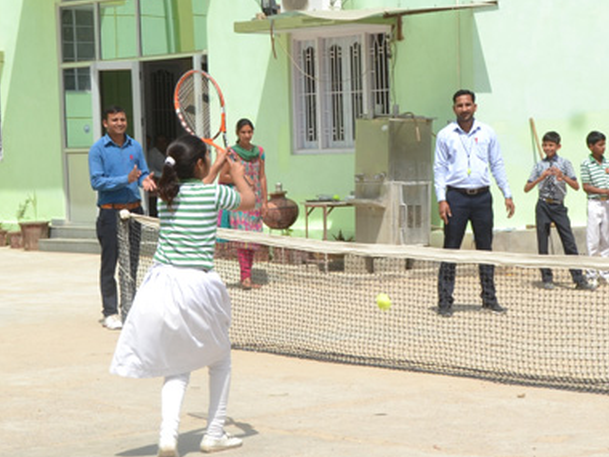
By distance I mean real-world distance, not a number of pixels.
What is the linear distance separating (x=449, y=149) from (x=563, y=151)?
17.9 ft

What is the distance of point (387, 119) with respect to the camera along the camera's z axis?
19616mm

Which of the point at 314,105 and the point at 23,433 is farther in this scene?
the point at 314,105

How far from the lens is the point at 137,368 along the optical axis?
8584mm

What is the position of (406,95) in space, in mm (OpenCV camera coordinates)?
(1241, -1621, 20305)

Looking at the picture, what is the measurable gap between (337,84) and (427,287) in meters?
4.54

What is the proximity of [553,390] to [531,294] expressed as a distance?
20.3 feet

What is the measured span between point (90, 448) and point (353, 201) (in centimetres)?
1077

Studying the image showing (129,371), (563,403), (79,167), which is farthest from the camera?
(79,167)

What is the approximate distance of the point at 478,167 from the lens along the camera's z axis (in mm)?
15133

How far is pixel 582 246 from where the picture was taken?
66.5 feet

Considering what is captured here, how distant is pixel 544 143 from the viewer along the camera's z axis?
1737cm

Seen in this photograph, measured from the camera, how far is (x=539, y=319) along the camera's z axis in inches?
578

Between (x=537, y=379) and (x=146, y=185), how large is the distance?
321 cm

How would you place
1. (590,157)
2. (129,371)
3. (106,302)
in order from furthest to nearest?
(590,157) > (106,302) > (129,371)

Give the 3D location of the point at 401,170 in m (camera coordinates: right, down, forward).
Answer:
(1.14, -0.68, 19.60)

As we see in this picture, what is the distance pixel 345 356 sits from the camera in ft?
42.2

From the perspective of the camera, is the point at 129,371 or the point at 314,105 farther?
the point at 314,105

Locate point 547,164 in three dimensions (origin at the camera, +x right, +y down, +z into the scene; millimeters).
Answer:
(2551, -678, 17389)

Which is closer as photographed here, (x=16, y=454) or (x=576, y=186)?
(x=16, y=454)

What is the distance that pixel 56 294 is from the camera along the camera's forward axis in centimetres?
1879

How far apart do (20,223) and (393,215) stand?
8952mm

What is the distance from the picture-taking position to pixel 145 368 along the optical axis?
857 cm
